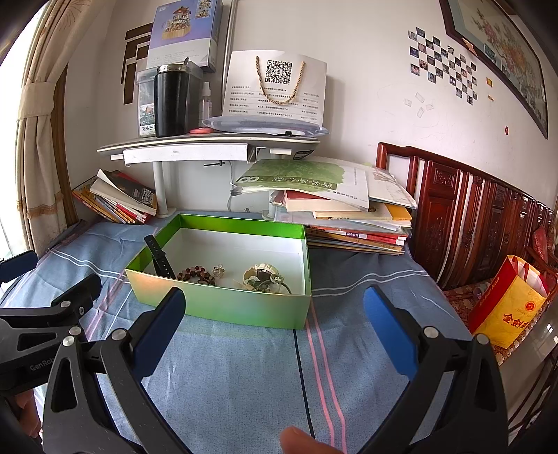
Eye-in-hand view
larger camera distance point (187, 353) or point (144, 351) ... point (187, 353)
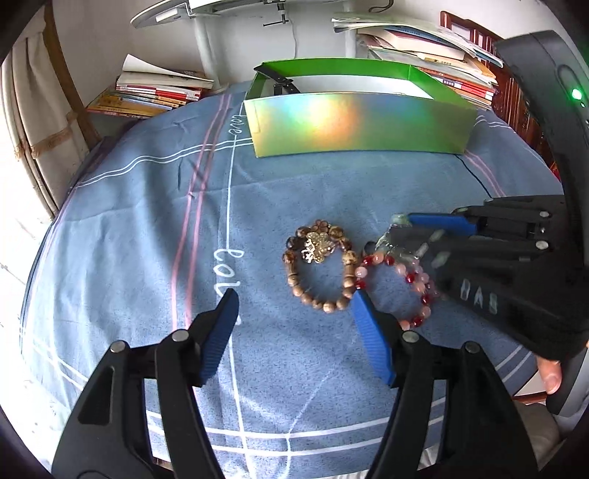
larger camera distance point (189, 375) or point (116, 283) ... point (116, 283)
